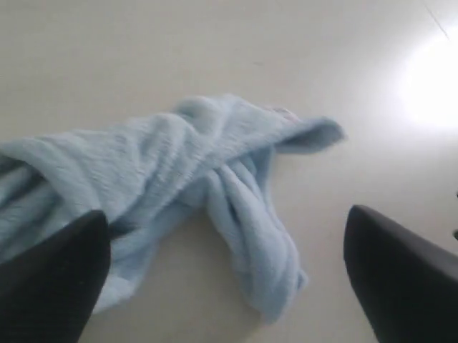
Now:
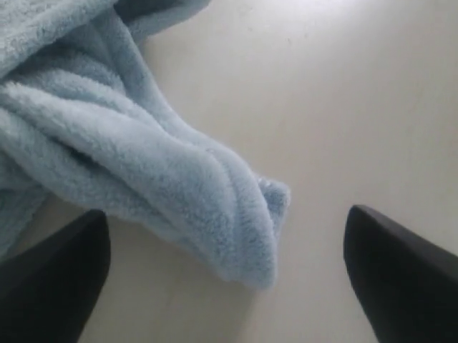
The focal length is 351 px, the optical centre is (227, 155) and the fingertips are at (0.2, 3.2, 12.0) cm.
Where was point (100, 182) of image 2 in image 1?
[233, 226]
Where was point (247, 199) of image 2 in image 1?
[289, 272]
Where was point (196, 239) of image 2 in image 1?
[255, 278]
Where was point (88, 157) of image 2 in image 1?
[235, 213]
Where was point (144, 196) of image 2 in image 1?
[248, 245]
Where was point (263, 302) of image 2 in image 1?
[265, 330]
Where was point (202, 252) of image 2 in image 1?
[252, 286]
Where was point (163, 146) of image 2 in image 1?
[268, 225]
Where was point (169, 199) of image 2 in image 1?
[259, 252]
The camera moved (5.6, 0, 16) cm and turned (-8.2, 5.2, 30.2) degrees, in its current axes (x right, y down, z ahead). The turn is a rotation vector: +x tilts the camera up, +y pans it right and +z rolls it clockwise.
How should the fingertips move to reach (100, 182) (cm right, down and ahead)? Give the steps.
In image 1: (233, 226)
Lens distortion: small
Corrected for the turn = (233, 226) rotated by (8.2, -5.2, -30.2) degrees = (224, 173)
Shift in x = 224 − 100 = 124 px
Pixels from centre = 224 − 227 = -3 px
Depth = (focal length × move right − pixels from centre × move ahead) ÷ shift = (351 × 5.6 − (-3) × 16) ÷ 124 = (1965.6 − (-48)) ÷ 124 = 2013.6 ÷ 124 = 16.2 cm
Right of the camera = (x − centre x) × depth ÷ focal length = (100 − 227) × 16.2 ÷ 351 = -5.9 cm
Down from the camera = (y − centre y) × depth ÷ focal length = (182 − 155) × 16.2 ÷ 351 = 1.2 cm
Offset = (right, down, depth) − fingertips = (-5.9, 1.2, 16.2) − (0.2, 3.2, 12.0) = (-6.1, -2.0, 4.2) cm
Is that point where the fingertips would close? no
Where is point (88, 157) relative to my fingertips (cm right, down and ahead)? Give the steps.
In image 1: (235, 213)
Lens distortion: small
Corrected for the turn = (235, 213) rotated by (8.2, -5.2, -30.2) degrees = (219, 161)
Shift in x = 219 − 88 = 131 px
Pixels from centre = 219 − 227 = -8 px
Depth = (focal length × move right − pixels from centre × move ahead) ÷ shift = (351 × 5.6 − (-8) × 16) ÷ 131 = (1965.6 − (-128)) ÷ 131 = 2093.6 ÷ 131 = 16.0 cm
Right of the camera = (x − centre x) × depth ÷ focal length = (88 − 227) × 16.0 ÷ 351 = -6.3 cm
Down from the camera = (y − centre y) × depth ÷ focal length = (157 − 155) × 16.0 ÷ 351 = 0.1 cm
Offset = (right, down, depth) − fingertips = (-6.3, 0.1, 16.0) − (0.2, 3.2, 12.0) = (-6.5, -3.1, 4.0) cm
Is that point where the fingertips would close? no
